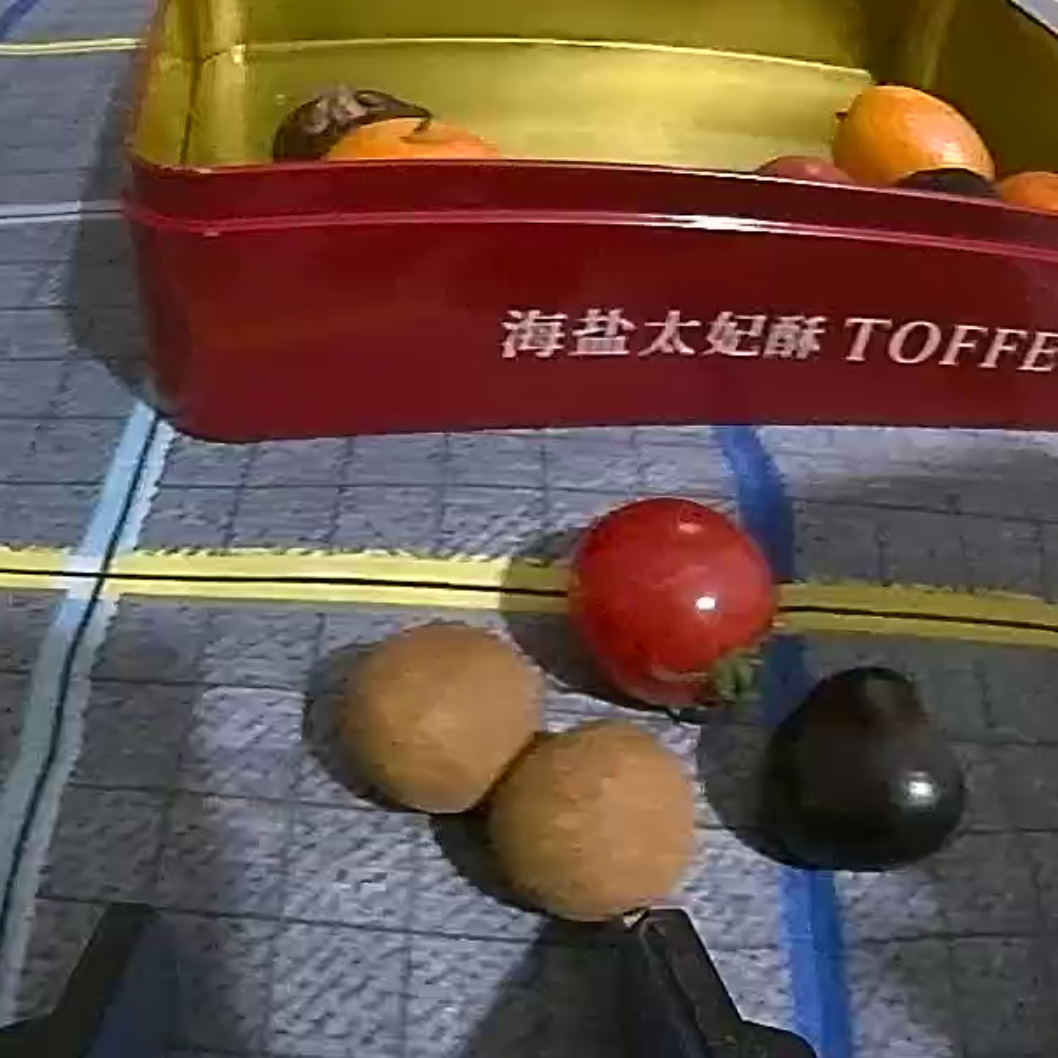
If the gripper traveled in a straight line from the camera to each object, which trip would be shorter, the red tomato at (671, 591) or the orange at (895, 132)?
the red tomato
Would moving the gripper leftward in the image take it from the red tomato at (671, 591) toward the dark avocado-like fruit at (867, 789)?
no
Should a person facing the camera turn left to look at the orange at (895, 132)?
yes
Comparing closeness to the camera, which of these claims is accurate: the red tomato at (671, 591) is nearer or the orange at (895, 132) is nearer?
the red tomato is nearer
Which direction of camera yaw, right or left, would take the dark avocado-like fruit at (867, 789) farther from the middle of the image?
left
Cropping in from just one edge, from which edge, top or bottom, would the red tomato at (671, 591) survive longer than the dark avocado-like fruit at (867, 789)?
bottom
